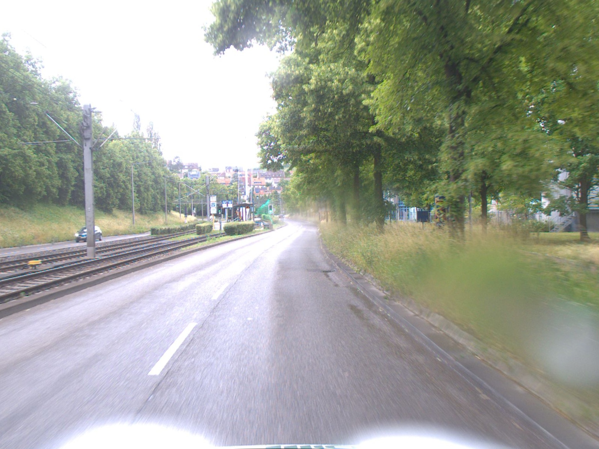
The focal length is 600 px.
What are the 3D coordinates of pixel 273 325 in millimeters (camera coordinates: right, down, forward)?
(-392, 1452, 9140)

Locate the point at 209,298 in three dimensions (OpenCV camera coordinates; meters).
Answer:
(-1.82, 1.43, 12.22)

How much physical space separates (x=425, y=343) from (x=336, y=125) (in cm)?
1411

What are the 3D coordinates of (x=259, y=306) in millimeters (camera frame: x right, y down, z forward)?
(-757, 1460, 11300)

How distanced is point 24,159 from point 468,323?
53.4 m

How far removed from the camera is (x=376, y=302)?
1175cm

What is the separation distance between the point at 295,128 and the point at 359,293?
28.1 ft

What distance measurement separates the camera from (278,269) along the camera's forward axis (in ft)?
63.8

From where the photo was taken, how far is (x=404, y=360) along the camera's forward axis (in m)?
6.89

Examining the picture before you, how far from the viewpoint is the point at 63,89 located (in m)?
73.4

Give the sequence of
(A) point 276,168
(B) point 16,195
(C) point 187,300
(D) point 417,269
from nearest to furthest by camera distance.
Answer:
(D) point 417,269 → (C) point 187,300 → (A) point 276,168 → (B) point 16,195

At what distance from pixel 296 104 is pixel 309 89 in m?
1.12

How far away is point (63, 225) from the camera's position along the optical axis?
6363 cm

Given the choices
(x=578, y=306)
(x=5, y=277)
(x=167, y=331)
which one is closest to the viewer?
(x=578, y=306)

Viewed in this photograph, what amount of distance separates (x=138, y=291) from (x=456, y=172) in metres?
7.29

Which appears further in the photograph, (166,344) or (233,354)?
(166,344)

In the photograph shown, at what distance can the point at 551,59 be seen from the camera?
9.78m

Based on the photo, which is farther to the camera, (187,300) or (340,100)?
(340,100)

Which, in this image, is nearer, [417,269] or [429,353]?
[429,353]

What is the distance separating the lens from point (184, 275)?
17.2 metres

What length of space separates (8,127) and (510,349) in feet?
194

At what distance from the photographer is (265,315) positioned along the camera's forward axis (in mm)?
9857

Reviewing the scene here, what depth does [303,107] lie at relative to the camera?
784 inches
